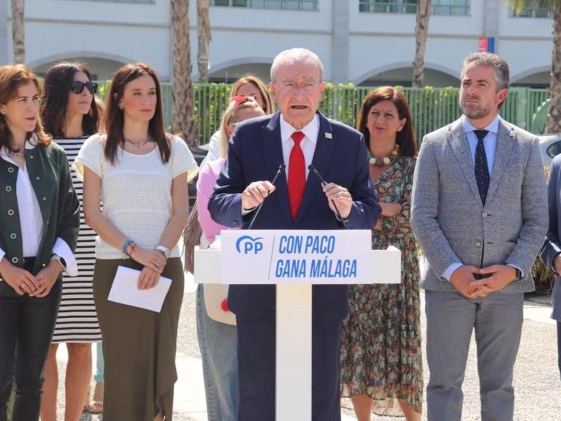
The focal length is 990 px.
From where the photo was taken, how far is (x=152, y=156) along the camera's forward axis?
5.33 m

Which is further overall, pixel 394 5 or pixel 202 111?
pixel 394 5

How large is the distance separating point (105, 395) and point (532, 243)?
2.32m

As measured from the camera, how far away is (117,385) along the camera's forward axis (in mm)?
5154

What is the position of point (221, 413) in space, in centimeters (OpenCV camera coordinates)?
(-32, 109, 534)

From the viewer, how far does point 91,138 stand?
533cm

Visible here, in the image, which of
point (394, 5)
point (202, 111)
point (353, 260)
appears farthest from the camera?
point (394, 5)

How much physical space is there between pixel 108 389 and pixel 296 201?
5.21 ft

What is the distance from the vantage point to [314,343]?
169 inches

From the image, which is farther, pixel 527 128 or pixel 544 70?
pixel 544 70

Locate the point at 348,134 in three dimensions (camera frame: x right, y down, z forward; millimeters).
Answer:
(310, -350, 4529)

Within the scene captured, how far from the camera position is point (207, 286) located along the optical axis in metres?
5.24

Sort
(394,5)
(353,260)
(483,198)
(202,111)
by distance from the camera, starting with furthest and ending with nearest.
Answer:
(394,5) > (202,111) > (483,198) > (353,260)

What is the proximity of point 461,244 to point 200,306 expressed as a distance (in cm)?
149

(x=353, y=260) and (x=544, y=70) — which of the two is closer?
(x=353, y=260)

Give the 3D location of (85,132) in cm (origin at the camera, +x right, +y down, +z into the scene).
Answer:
(-121, -48, 616)

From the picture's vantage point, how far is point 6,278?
493 centimetres

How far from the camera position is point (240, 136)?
180 inches

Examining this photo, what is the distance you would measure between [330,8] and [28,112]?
33.1 meters

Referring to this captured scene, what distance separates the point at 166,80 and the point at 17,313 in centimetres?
3189

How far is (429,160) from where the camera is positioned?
5039 millimetres

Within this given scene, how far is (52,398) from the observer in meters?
5.75

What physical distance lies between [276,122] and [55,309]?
5.27 feet
